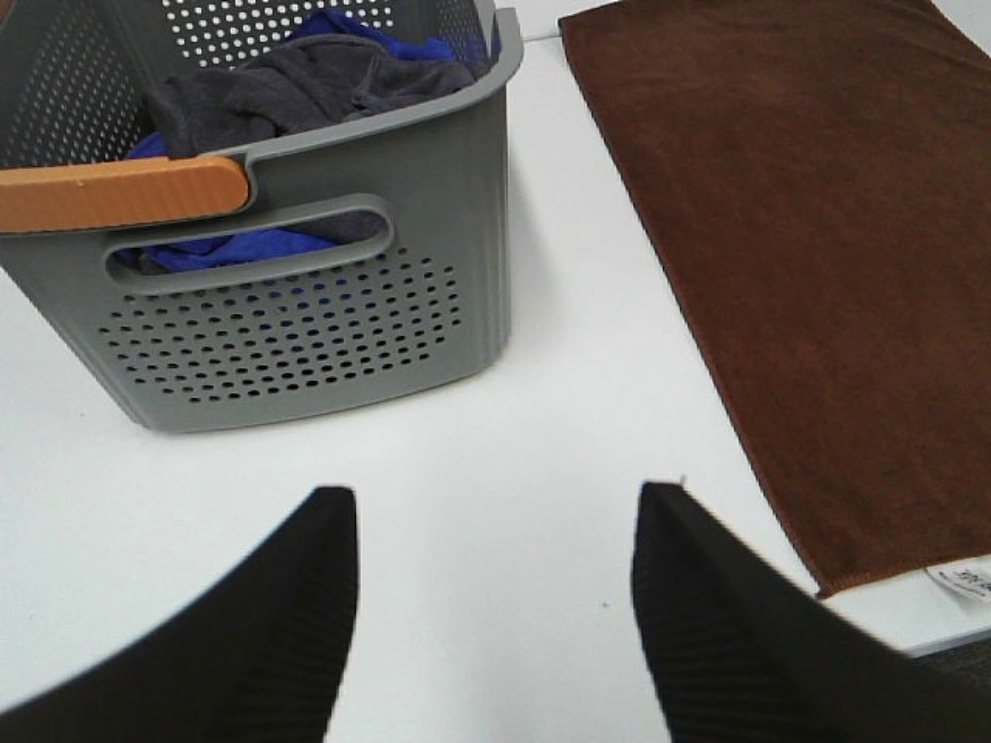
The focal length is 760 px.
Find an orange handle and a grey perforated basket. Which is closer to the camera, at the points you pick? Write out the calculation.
Orange handle: at (157, 189), depth ≈ 28.9 cm
Grey perforated basket: at (397, 313), depth ≈ 38.4 cm
Depths: 28.9 < 38.4
Closer to the camera: orange handle
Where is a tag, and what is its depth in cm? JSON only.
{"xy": [968, 579], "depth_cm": 35.4}
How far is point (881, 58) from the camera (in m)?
0.637
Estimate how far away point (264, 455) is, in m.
0.427
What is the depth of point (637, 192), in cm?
55.0
